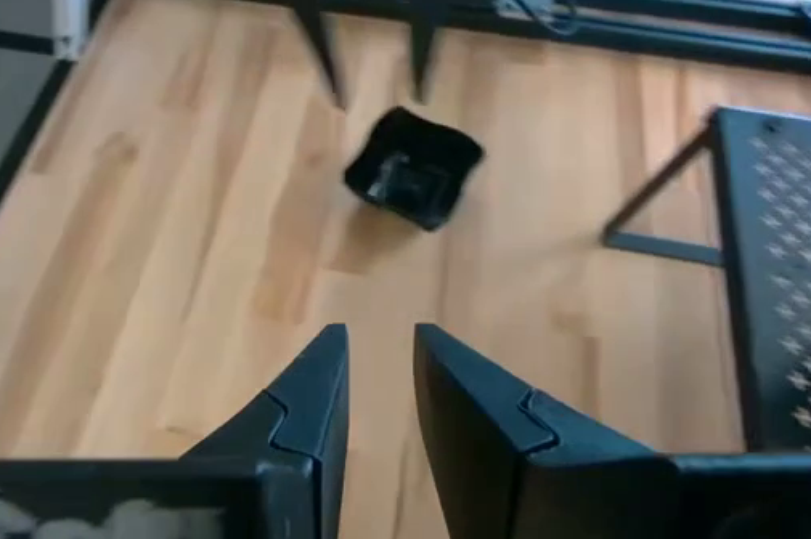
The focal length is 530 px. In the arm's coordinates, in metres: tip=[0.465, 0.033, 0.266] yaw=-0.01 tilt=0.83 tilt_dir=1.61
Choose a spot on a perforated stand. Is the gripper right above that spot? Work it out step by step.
Perforated stand: at (786, 156)
Where the gripper would land: (378, 472)
Offset right in the picture ≈ 0.218 m
Offset up in the picture ≈ 0.143 m
Picture right, in the arm's axes = (cos(yaw), sin(yaw)) = (cos(-0.01), sin(-0.01)) = (1.000, -0.010)
Picture up, in the arm's axes = (-sin(yaw), cos(yaw)) = (0.010, 1.000)
Move = offset right × picture right + offset up × picture up = 0.218 × (1.000, -0.010) + 0.143 × (0.010, 1.000) = (0.219, 0.141) m
New position = tip + move = (0.465, 0.033) + (0.219, 0.141) = (0.684, 0.174) m
Distance to move = √(0.219² + 0.141²) = 0.260 m
Lined up (within 0.02 m)? 0.260 ≥ 0.02, so no
